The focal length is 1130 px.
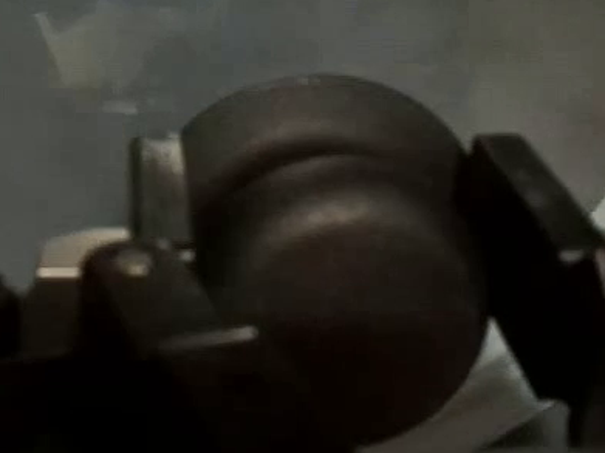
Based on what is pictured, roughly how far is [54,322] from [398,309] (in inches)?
1.94

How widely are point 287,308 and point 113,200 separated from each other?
0.249 ft

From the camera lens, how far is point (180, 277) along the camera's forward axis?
12.6 cm

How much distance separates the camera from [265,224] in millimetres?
150

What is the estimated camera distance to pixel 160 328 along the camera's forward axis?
0.376 feet

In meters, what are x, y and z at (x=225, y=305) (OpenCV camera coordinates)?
(-0.010, 0.010, 0.150)

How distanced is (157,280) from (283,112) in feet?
0.152

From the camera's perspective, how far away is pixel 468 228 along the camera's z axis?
17.4 cm

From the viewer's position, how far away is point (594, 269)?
0.451 feet

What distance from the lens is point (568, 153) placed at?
0.750 feet

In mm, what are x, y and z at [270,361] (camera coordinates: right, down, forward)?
(-3, 12, 104)

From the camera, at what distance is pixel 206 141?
161 millimetres

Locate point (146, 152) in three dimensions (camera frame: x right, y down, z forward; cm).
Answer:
(-2.2, -1.0, 16.0)

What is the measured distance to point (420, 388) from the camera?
0.518 ft

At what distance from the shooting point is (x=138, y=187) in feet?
0.489
